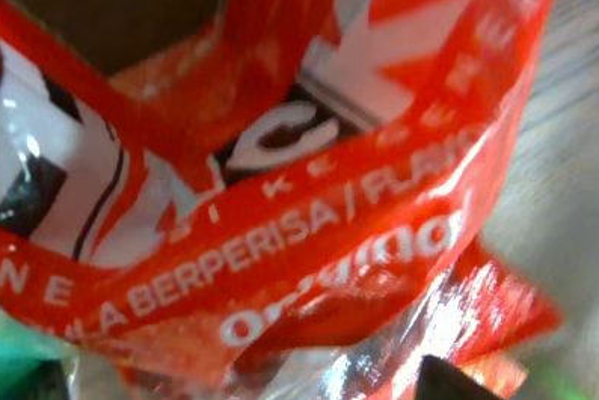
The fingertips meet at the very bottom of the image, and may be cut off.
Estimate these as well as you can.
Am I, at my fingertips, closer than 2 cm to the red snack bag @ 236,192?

No

